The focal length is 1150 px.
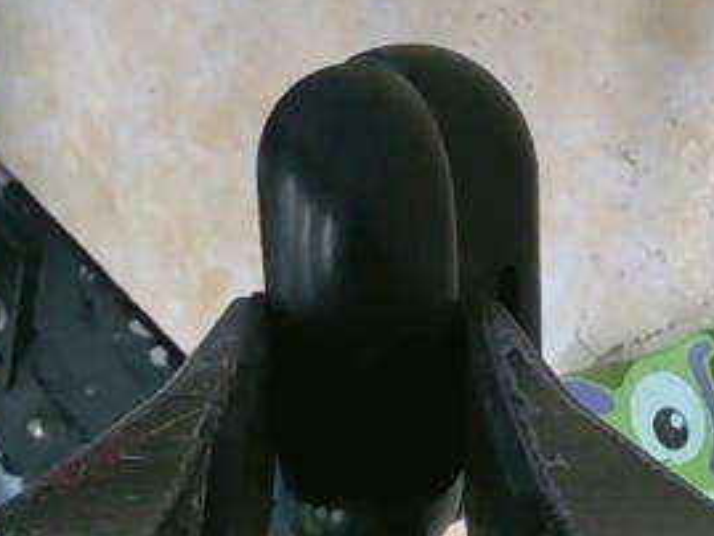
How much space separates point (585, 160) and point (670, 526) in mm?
179

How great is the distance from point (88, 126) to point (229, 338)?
335 mm

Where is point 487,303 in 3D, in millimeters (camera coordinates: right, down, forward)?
(16, 4, 138)

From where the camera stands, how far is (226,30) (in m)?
0.36

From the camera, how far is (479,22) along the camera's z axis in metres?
0.27

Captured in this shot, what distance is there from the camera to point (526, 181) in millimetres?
146

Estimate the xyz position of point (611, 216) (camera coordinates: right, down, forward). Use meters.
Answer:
(0.055, -0.011, 0.247)

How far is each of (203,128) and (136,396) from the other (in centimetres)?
11.0

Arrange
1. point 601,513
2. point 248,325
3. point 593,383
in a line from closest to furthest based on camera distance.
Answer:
point 601,513 → point 248,325 → point 593,383

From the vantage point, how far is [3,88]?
1.660ft

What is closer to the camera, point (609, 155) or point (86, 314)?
point (609, 155)

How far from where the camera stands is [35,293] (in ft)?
1.61

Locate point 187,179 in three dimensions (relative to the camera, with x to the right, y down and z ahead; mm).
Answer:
(-57, -31, 389)

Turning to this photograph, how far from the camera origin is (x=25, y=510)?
85mm

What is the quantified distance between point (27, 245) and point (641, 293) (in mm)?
316

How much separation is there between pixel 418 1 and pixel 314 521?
17.8 cm

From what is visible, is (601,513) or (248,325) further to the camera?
(248,325)

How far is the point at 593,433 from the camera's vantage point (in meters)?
0.10

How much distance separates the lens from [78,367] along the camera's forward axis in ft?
1.52

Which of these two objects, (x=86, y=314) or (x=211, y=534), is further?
(x=86, y=314)

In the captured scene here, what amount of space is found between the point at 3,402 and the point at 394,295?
0.42 meters

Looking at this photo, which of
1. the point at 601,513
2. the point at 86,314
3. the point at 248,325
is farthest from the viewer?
the point at 86,314

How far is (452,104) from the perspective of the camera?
0.14 m
